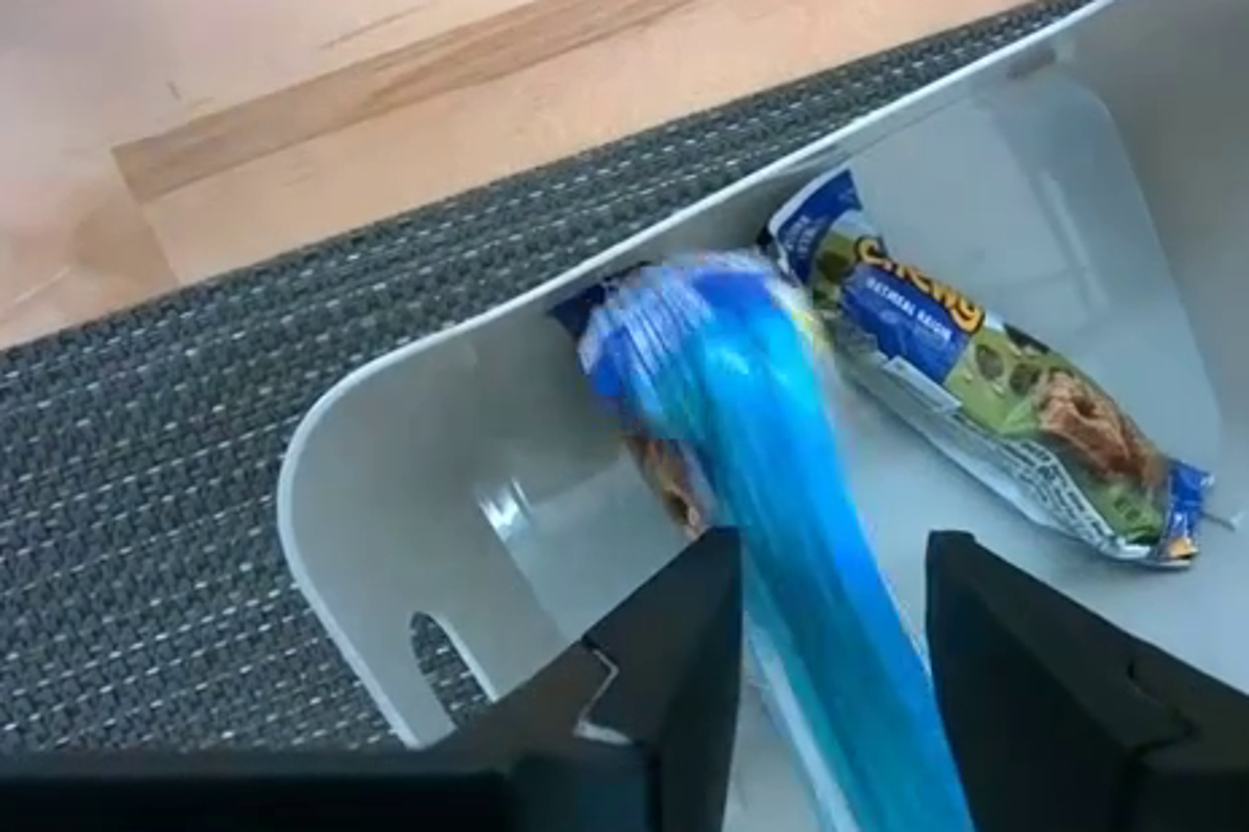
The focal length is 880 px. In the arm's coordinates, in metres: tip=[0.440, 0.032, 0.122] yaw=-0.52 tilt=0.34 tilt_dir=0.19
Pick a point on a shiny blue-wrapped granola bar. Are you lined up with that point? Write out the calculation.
Shiny blue-wrapped granola bar: pixel (771, 494)
Where the gripper would land: (783, 522)
Error right in the image ≈ -0.001 m
Error up in the image ≈ 0.004 m
Image right, in the arm's axes = (cos(yaw), sin(yaw)) = (cos(-0.52), sin(-0.52)) = (0.868, -0.497)
Image up, in the arm's axes = (-sin(yaw), cos(yaw)) = (0.497, 0.868)
Move = error right × image right + error up × image up = -0.001 × (0.868, -0.497) + 0.004 × (0.497, 0.868) = (0.001, 0.004) m
Target = tip + move = (0.440, 0.032) + (0.001, 0.004) = (0.441, 0.036) m
Length of the move = √(0.001² + 0.004²) = 0.004 m
Lined up (within 0.02 m)? 0.004 < 0.02, so yes
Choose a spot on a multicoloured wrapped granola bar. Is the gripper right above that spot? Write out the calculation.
Multicoloured wrapped granola bar: pixel (997, 397)
Where the gripper would land: (783, 522)
Error right in the image ≈ 0.063 m
Error up in the image ≈ 0.012 m
Image right, in the arm's axes = (cos(yaw), sin(yaw)) = (cos(-0.52), sin(-0.52)) = (0.868, -0.497)
Image up, in the arm's axes = (-sin(yaw), cos(yaw)) = (0.497, 0.868)
Move = error right × image right + error up × image up = 0.063 × (0.868, -0.497) + 0.012 × (0.497, 0.868) = (0.061, -0.021) m
Target = tip + move = (0.440, 0.032) + (0.061, -0.021) = (0.501, 0.011) m
Length of the move = √(0.061² + (-0.021)²) = 0.065 m
Lined up (within 0.02 m)? 0.065 ≥ 0.02, so no
